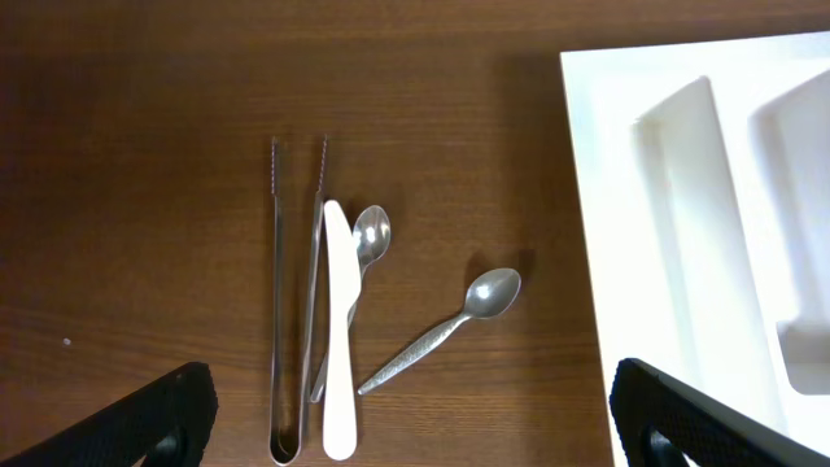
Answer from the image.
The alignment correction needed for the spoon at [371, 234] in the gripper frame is 30mm left and 56mm down.
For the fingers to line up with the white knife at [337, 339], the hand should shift 54mm left.
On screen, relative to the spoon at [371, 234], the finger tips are lower.
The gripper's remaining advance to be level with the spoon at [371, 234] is 192mm.
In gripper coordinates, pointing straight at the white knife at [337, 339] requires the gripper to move down.
